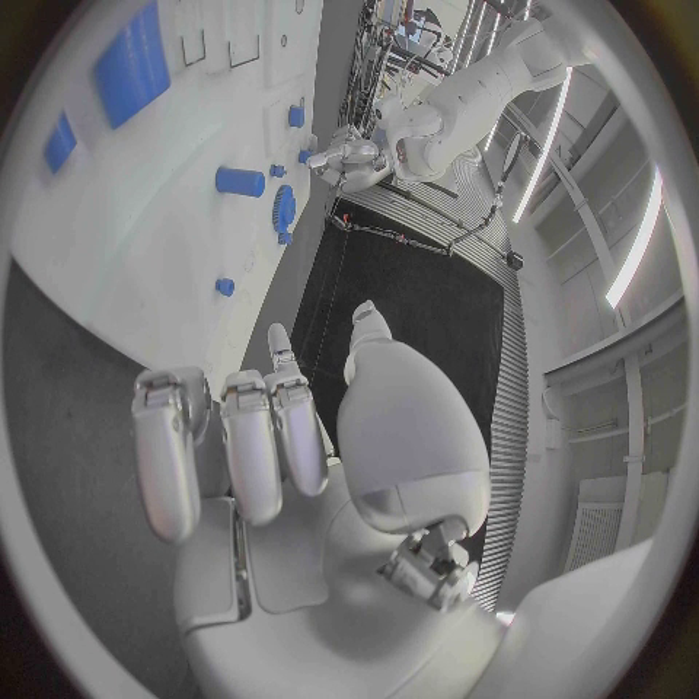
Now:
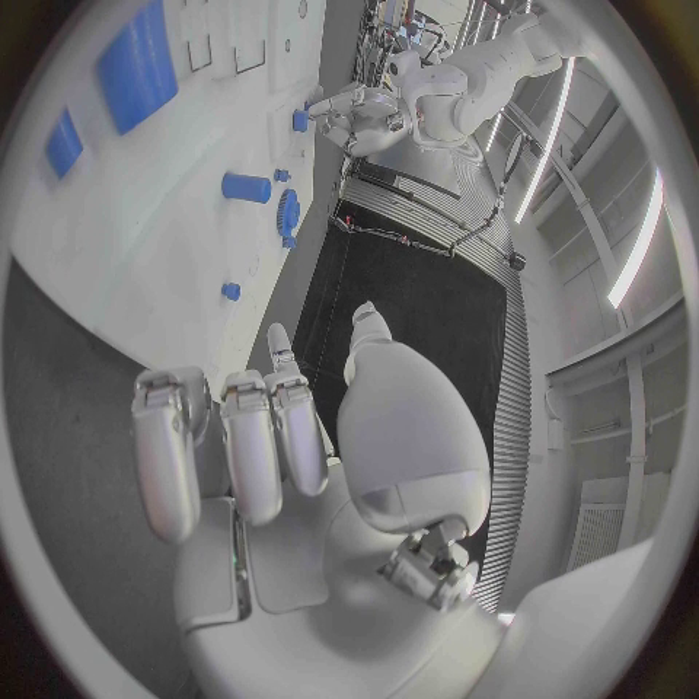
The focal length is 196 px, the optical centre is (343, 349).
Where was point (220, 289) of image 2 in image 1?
[214, 284]
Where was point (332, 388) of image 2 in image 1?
[331, 386]
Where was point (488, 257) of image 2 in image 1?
[486, 256]
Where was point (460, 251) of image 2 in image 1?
[458, 250]
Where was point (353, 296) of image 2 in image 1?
[351, 294]
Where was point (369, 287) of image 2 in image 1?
[367, 285]
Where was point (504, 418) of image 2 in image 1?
[501, 417]
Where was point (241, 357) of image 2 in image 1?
[236, 354]
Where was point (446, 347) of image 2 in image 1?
[443, 346]
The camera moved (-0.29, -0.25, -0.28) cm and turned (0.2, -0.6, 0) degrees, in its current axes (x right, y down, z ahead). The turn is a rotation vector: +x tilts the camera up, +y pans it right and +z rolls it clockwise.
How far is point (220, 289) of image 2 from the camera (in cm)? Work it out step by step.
Same point in image 1: (214, 284)
Lens distortion: too large to triangulate
Depth by eye ≈ 15.6 cm
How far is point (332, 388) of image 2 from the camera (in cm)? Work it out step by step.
Same point in image 1: (331, 386)
Lens distortion: too large to triangulate
Depth by eye ≈ 92.1 cm
